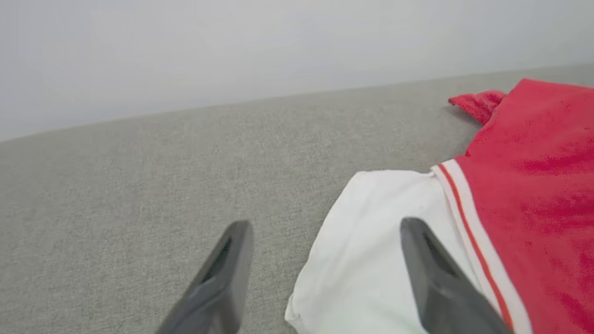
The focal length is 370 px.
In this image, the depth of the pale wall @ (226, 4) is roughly 461 mm.
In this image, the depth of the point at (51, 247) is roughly 262 mm.
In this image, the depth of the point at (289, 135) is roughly 343 mm.
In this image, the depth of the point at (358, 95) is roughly 399 mm.
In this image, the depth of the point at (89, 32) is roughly 455 mm.
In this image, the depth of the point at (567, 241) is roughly 212 mm.
